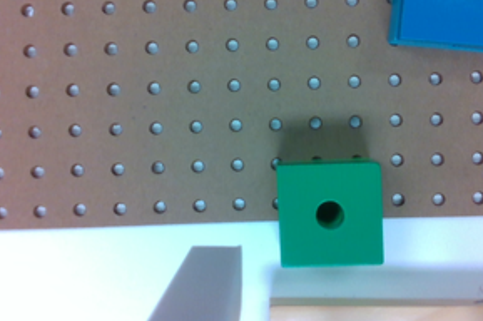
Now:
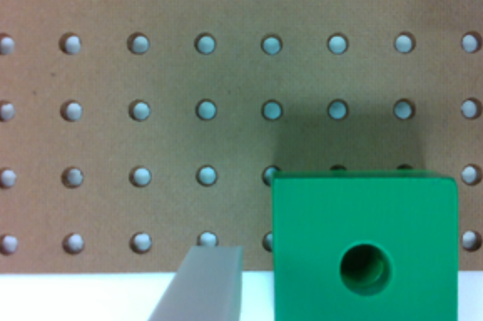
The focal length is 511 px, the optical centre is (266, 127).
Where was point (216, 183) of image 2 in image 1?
[243, 169]
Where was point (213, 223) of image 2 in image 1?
[242, 193]
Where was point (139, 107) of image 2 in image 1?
[195, 125]
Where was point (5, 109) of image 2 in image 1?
[115, 128]
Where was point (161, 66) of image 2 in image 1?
[208, 99]
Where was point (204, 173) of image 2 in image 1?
[236, 163]
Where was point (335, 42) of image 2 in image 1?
[312, 82]
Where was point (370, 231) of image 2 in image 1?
[332, 194]
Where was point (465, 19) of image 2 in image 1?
[391, 66]
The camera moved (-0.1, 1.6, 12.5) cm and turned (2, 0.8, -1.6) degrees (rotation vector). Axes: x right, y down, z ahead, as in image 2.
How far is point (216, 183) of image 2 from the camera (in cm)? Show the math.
Match in image 1: (243, 169)
Lens distortion: small
Corrected for the turn = (243, 169) rotated by (-2, -0.8, 1.6) degrees = (234, 186)
Parallax in x = 234 - 216 = 18 px
Pixels from centre = 234 - 266 = -32 px
Depth = (focal length · move right - pixels from centre · move ahead) / parallax = (511 · (-0.1) - (-32) · 12.5) / 18 = (-51.1 - (-400)) / 18 = 348.9 / 18 = 19.4 cm
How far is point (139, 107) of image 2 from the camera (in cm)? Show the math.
Match in image 1: (195, 125)
Lens distortion: small
Corrected for the turn = (195, 125) rotated by (-2, -0.8, 1.6) degrees = (188, 141)
Parallax in x = 188 - 139 = 49 px
Pixels from centre = 188 - 266 = -78 px
Depth = (focal length · move right - pixels from centre · move ahead) / parallax = (511 · (-0.1) - (-78) · 12.5) / 49 = (-51.1 - (-975)) / 49 = 923.9 / 49 = 18.9 cm
